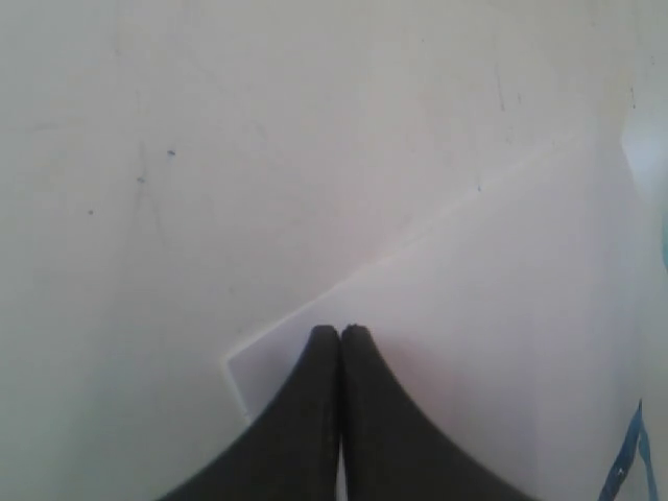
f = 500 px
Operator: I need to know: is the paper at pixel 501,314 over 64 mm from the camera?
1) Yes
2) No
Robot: 1
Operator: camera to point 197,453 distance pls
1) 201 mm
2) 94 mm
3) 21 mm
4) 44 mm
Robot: 2
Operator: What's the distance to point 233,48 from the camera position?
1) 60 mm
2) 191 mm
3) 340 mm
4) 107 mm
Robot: 4
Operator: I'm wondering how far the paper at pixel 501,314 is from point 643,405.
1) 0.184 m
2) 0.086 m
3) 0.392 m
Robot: 2
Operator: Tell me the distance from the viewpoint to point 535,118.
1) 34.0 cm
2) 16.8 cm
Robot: 2
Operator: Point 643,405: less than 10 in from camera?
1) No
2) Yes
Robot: 2
